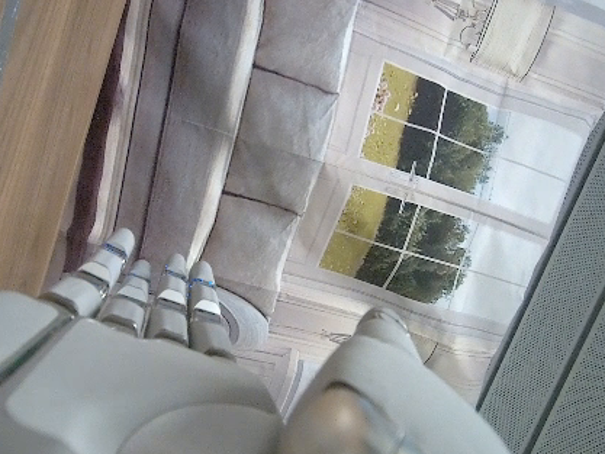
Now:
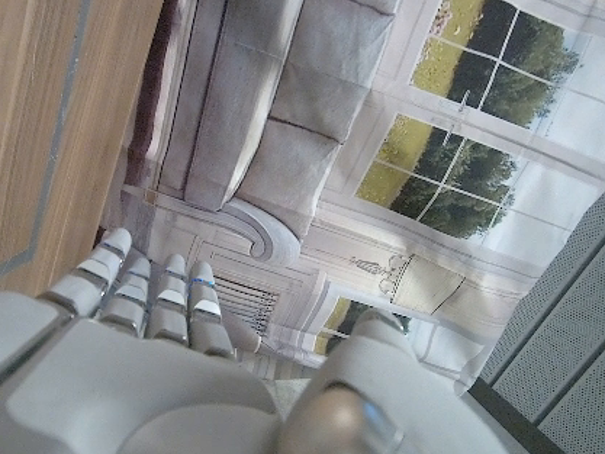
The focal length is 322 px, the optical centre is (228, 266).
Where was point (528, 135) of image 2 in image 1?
[474, 200]
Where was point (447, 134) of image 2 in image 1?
[402, 202]
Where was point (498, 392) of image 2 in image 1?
hidden
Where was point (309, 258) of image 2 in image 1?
[279, 337]
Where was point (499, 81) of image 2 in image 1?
[441, 152]
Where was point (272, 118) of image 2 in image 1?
[226, 193]
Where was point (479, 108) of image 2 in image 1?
[427, 176]
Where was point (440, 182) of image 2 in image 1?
[401, 248]
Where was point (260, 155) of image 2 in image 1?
[217, 231]
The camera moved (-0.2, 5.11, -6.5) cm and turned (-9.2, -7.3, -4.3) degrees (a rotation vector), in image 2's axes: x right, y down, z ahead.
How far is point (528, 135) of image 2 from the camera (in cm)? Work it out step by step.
Same point in image 1: (474, 200)
Lens distortion: small, but non-square pixels can throw off triangulation
Depth ~ 56.3 cm
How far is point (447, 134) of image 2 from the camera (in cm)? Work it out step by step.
Same point in image 1: (402, 202)
Lens distortion: small, but non-square pixels can throw off triangulation
Depth ~ 56.2 cm
